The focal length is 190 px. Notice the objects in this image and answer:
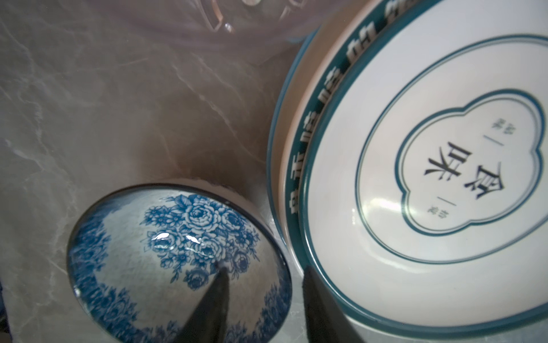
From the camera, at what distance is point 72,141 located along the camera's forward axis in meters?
0.136

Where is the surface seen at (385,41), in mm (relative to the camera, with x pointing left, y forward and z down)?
(-47, 75, -46)

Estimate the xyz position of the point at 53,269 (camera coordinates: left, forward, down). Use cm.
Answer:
(19.3, 17.3, 8.6)

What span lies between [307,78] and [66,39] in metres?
0.148

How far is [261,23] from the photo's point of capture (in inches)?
4.36

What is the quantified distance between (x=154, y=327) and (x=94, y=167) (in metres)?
0.113

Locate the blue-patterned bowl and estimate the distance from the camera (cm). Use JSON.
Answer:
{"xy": [177, 252], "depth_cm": 14.8}

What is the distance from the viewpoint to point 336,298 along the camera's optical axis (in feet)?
0.384

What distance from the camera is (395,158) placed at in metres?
0.102

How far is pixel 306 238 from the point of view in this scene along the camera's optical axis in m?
0.104

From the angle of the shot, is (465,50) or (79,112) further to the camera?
(79,112)

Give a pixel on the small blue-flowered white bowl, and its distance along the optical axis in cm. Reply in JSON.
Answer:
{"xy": [165, 237], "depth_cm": 14.2}

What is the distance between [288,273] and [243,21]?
0.132 metres

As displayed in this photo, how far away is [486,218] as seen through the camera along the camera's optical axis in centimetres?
11.1

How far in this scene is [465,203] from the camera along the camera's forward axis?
0.356ft

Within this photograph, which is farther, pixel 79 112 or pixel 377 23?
pixel 79 112

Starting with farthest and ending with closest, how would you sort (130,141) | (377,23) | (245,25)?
(130,141) > (245,25) > (377,23)

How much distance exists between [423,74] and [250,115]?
9.2 centimetres

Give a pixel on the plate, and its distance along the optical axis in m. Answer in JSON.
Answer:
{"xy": [415, 178], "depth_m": 0.105}

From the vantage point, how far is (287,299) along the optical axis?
0.337 ft
